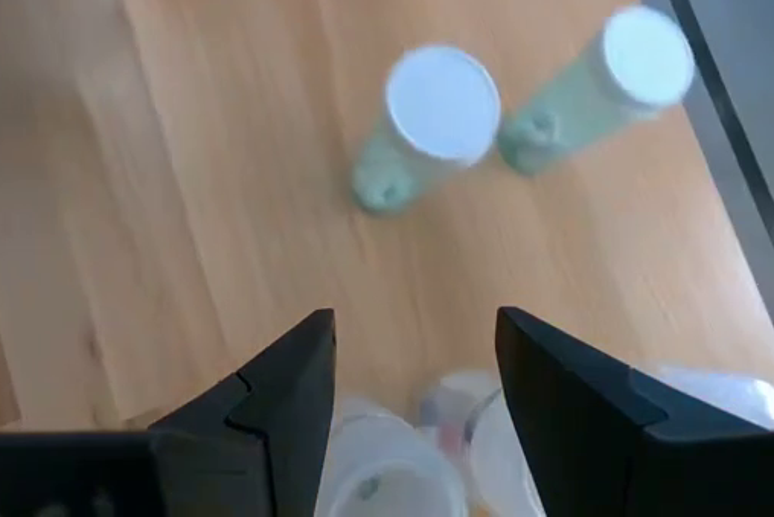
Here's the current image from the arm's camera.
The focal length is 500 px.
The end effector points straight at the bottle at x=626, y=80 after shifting 4.9 cm right and 5.1 cm up.
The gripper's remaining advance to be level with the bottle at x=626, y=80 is 2.7 cm.
